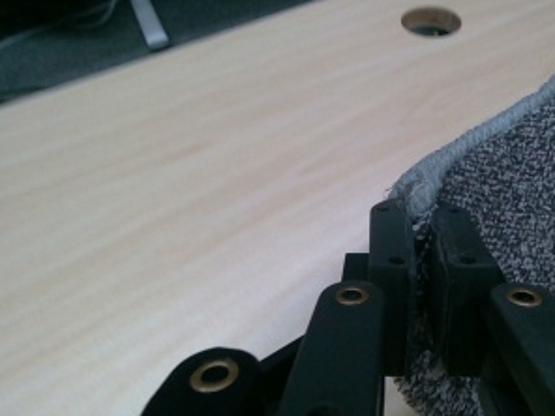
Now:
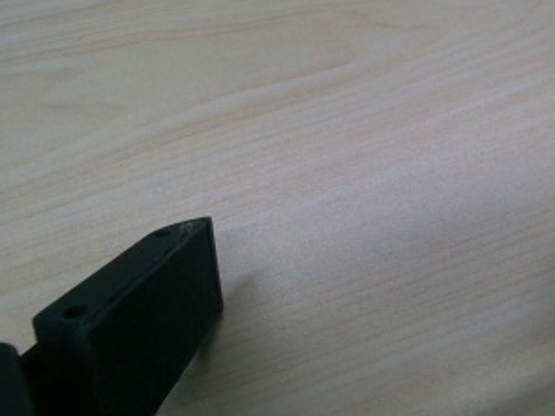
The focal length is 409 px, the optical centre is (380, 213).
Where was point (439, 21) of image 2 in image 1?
out of view
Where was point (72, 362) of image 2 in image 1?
on the gripper
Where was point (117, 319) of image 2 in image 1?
on the gripper
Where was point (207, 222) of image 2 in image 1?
on the gripper
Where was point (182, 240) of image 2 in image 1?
on the gripper
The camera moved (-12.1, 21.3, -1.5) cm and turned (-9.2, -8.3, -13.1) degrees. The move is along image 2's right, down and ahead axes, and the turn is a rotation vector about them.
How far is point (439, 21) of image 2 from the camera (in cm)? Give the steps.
Match in image 1: out of view, so can't triangulate
Depth ≈ 14.3 cm
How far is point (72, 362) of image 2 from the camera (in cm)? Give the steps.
Match in image 1: it moves with the camera, so can't triangulate
Depth ≈ 5.5 cm
